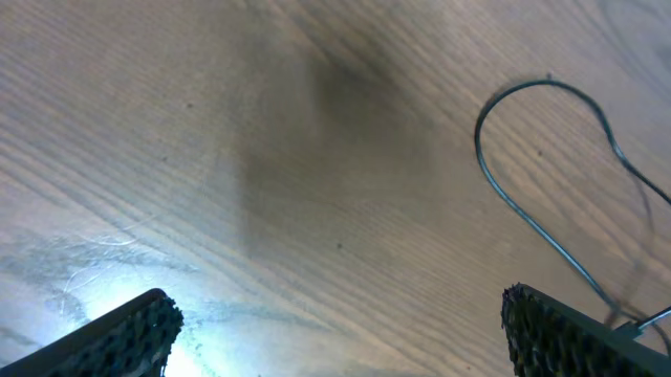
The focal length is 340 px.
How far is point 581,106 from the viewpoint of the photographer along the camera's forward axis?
35.1 cm

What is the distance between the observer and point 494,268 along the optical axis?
303mm

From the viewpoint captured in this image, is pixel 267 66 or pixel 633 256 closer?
pixel 267 66

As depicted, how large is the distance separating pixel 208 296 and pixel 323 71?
0.614 ft

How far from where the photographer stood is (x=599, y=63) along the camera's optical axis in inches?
14.35

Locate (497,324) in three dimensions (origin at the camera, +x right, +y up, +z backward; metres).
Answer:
(0.141, -0.120, -0.300)

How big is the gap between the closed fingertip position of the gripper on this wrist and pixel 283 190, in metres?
0.165

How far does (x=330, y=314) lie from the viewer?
10.06 inches

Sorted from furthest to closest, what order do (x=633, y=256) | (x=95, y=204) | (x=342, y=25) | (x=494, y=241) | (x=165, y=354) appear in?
(x=633, y=256), (x=494, y=241), (x=342, y=25), (x=95, y=204), (x=165, y=354)

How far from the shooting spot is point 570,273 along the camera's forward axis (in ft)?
1.082

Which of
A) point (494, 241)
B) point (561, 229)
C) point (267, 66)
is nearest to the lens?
point (267, 66)

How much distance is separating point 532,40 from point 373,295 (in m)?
0.295

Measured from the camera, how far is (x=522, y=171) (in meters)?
0.321

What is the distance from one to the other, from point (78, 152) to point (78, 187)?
0.075ft

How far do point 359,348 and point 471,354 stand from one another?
0.342 ft

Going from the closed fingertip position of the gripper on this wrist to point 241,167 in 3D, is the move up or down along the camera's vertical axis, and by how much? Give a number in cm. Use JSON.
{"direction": "up", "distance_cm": 5.0}

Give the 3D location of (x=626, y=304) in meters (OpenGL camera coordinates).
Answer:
(0.299, -0.120, -0.349)

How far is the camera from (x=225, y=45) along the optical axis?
247 millimetres

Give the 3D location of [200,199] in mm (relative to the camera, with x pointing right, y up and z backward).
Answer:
(-95, -7, -235)

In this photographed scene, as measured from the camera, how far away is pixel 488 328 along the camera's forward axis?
297 millimetres

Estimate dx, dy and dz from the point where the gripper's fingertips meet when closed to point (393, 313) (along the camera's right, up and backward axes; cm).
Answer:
(4.5, -6.6, -17.6)

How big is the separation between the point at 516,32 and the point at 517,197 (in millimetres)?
163

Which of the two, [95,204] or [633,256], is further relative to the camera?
[633,256]

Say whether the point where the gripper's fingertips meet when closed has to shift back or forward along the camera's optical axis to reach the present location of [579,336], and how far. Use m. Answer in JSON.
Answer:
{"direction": "back", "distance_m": 0.027}

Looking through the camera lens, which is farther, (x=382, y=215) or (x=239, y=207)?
(x=382, y=215)

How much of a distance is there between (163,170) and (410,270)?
0.658 ft

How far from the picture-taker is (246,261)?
0.241 meters
